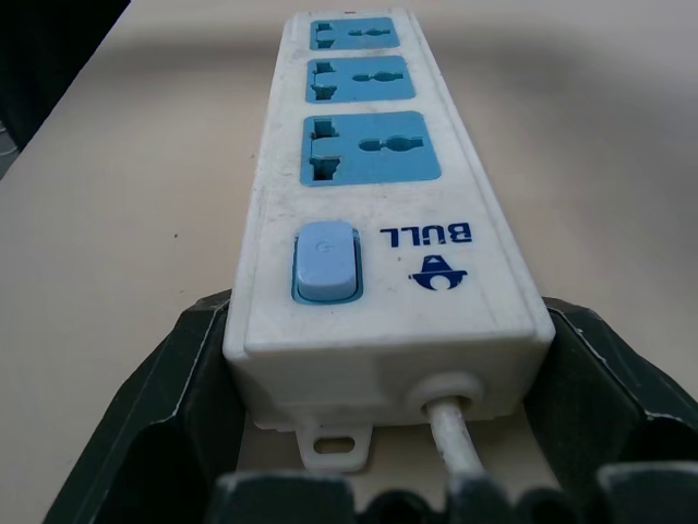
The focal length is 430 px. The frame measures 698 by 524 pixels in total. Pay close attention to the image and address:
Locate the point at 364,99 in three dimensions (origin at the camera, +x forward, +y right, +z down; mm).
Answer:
(126, 6, -48)

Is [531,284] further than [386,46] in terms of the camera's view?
No

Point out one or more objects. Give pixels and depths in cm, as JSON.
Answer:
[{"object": "blue switch", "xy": [326, 263], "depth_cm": 7.5}]

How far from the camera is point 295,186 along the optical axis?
0.319ft

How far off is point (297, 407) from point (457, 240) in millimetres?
43

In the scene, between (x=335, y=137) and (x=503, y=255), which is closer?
(x=503, y=255)

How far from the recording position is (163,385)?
6.1cm

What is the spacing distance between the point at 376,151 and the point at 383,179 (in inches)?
0.74

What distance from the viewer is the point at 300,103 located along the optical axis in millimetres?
127

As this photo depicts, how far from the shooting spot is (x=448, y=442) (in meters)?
0.072

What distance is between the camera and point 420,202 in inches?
3.57

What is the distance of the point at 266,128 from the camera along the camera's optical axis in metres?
0.118

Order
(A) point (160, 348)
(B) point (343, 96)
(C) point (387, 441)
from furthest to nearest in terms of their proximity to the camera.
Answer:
(B) point (343, 96), (C) point (387, 441), (A) point (160, 348)

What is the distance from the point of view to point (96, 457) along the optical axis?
0.184 feet

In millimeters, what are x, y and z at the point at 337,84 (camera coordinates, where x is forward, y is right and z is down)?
(134, -2, -55)

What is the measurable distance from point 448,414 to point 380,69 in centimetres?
11.2

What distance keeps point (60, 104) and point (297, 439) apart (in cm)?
21.1

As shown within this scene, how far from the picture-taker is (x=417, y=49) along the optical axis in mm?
153
